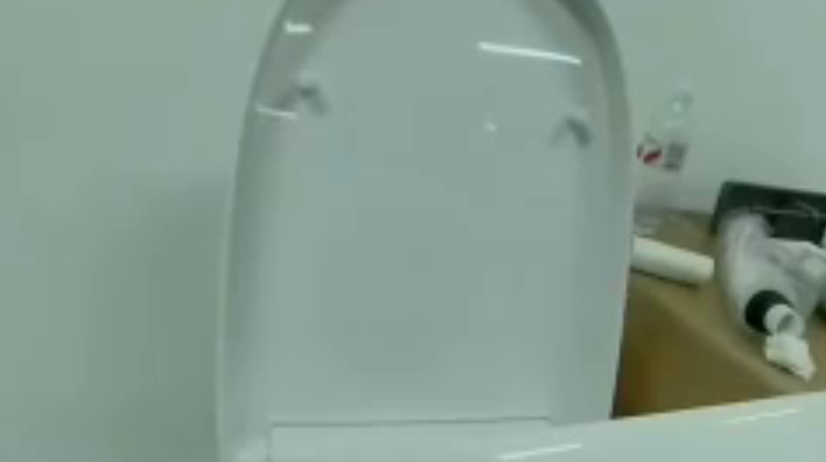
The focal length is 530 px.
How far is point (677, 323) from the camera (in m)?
0.502
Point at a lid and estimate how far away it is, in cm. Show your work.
Pixel: (435, 162)
Opposite edges: (236, 187), (628, 187)
Size in the image = 628 − 236 = 392 px
Actual size ≈ 36.0 cm
Depth = focal length × actual size / size in the image = 530 × 36.0 / 392 = 48.7 cm
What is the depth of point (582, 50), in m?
0.480
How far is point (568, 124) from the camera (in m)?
0.495
